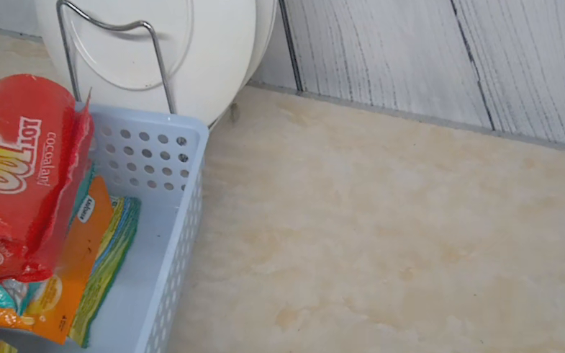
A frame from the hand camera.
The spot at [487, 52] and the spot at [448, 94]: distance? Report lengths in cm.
5.7 centimeters

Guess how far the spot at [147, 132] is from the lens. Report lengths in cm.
37.6 centimeters

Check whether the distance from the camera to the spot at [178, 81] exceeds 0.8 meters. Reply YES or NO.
NO

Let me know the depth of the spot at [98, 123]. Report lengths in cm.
38.6 centimeters

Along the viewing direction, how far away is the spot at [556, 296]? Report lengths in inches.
15.3 inches

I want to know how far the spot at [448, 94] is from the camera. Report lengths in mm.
537 millimeters

